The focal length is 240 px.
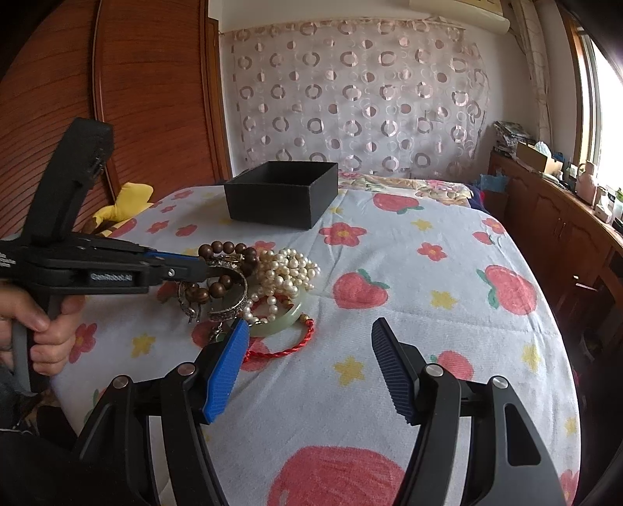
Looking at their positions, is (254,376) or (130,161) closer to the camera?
(254,376)

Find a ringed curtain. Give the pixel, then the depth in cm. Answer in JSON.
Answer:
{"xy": [350, 97], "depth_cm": 164.3}

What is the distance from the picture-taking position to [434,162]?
1.752 meters

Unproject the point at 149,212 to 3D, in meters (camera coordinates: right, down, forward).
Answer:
(-0.335, -0.105, 0.412)

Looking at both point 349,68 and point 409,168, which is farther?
point 409,168

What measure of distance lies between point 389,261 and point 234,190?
0.708 ft

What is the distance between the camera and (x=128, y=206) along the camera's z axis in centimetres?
59.3

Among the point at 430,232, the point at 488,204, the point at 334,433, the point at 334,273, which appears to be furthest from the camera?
the point at 488,204

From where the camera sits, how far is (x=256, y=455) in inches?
3.95

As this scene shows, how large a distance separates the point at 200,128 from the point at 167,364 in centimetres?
135.0

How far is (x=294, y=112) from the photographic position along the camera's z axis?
1838mm

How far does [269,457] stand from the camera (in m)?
0.100

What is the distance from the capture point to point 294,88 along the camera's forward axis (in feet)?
5.564

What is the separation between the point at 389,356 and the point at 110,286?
14.1 cm

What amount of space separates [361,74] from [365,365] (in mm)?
2134

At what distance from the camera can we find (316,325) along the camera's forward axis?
18.0cm

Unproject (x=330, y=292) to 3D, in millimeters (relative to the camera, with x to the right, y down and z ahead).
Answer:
(17, 26, 208)

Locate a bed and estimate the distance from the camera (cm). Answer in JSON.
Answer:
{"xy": [447, 296], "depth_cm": 19.3}

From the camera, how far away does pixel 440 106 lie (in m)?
1.444
